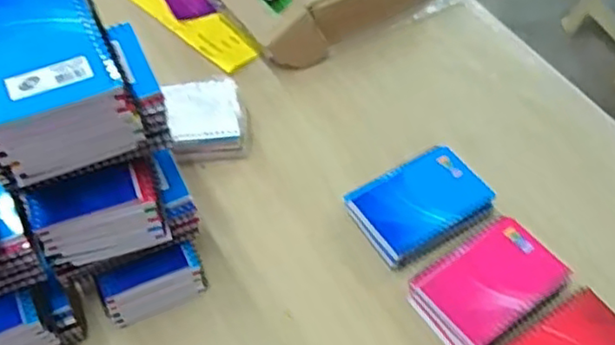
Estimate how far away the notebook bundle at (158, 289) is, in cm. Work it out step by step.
Opposite edges: (102, 304), (201, 263)
Actual span ≈ 9.9 cm
Span in the image = √((201 - 102)² + (304 - 263)²) = 107 px
Focal length ≈ 630 px
Distance = focal length × actual span / span in the image = 630 × 9.9 / 107 = 58.3 cm
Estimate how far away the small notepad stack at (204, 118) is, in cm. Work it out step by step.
Opposite edges: (166, 119), (247, 119)
Actual span ≈ 9.0 cm
Span in the image = 247 - 166 = 81 px
Distance = focal length × actual span / span in the image = 630 × 9.0 / 81 = 70.0 cm
